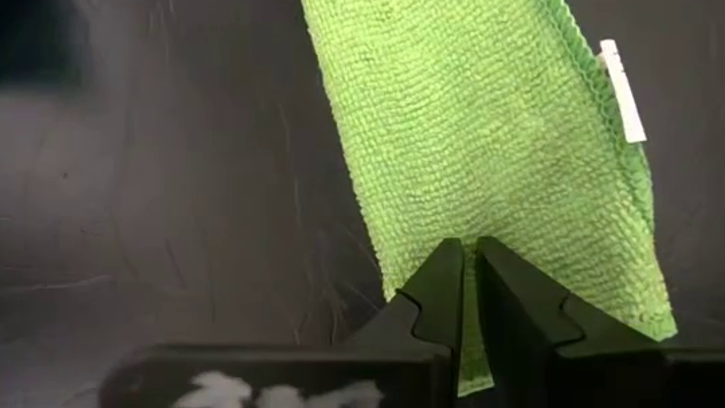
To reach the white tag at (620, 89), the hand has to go right.
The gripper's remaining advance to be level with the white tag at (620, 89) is 1.3 centimetres.
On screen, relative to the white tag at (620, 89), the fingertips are lower.
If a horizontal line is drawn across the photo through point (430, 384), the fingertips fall above it.
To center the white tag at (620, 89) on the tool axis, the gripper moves 3.9 centimetres to the right and 4.0 centimetres up.
